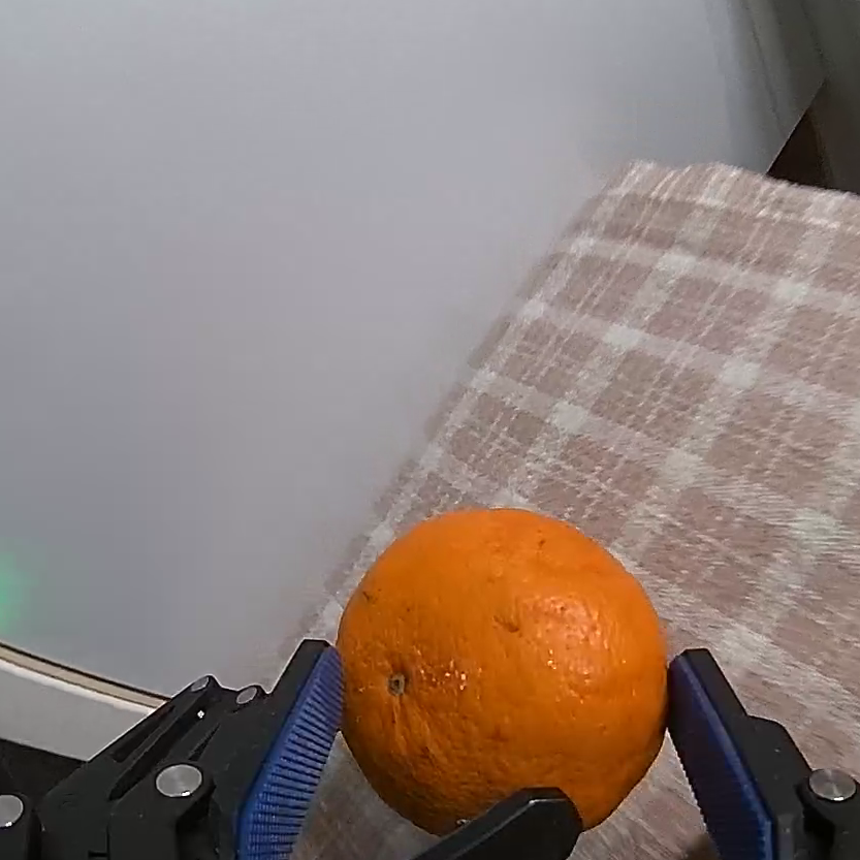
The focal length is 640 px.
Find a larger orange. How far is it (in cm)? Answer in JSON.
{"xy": [502, 651], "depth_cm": 10.1}
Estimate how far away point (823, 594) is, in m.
0.15
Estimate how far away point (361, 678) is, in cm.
11.3
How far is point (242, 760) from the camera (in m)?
0.08
